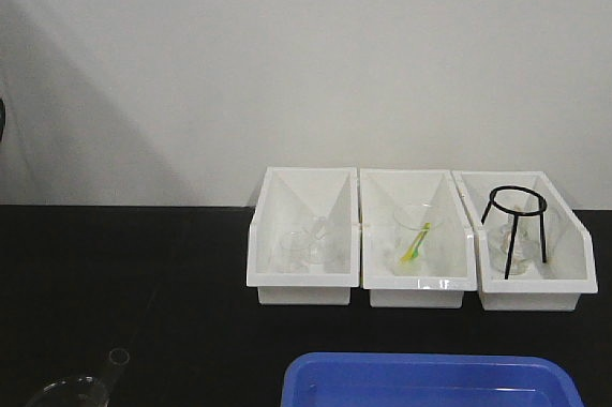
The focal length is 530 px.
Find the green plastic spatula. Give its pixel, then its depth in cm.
(414, 251), 82.2 cm
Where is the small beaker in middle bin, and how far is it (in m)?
(408, 219), 0.903 m
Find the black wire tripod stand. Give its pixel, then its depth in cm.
(490, 204), 88.8 cm
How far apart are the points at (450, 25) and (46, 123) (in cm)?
72.4
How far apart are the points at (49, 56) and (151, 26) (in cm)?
18.3
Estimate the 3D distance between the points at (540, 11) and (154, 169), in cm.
72.8
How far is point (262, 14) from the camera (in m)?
0.853
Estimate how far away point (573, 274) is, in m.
0.746
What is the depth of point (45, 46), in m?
0.881
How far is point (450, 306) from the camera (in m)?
0.750
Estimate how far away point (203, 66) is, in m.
0.889
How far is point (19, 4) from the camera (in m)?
0.849
